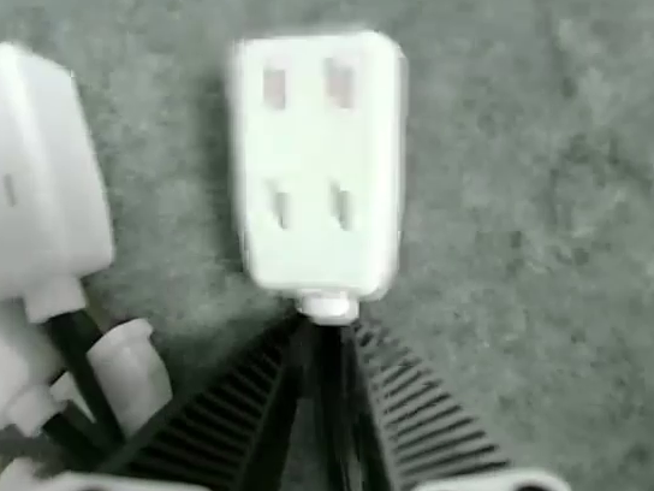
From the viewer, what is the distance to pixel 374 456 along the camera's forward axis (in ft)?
0.284

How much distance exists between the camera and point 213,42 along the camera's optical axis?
112mm

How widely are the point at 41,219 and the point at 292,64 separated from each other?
5.2cm

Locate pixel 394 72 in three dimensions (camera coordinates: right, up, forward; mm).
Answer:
(12, 30, 95)

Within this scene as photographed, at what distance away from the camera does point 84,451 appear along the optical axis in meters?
0.111

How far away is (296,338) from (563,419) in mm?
55

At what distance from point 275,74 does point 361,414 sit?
62mm

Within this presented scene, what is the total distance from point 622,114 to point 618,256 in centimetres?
2.6

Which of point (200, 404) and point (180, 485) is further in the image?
point (200, 404)

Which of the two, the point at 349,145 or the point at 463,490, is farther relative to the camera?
the point at 349,145

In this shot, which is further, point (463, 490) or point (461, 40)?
point (461, 40)

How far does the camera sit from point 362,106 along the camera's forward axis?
0.094 m

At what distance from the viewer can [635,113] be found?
0.098 metres

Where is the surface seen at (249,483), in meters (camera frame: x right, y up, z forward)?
(-0.012, -0.037, 0.086)

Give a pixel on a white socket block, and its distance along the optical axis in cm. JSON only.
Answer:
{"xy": [315, 166], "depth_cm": 9.8}

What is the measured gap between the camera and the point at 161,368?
0.111m

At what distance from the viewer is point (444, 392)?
94 millimetres

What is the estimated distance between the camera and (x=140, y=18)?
0.114m
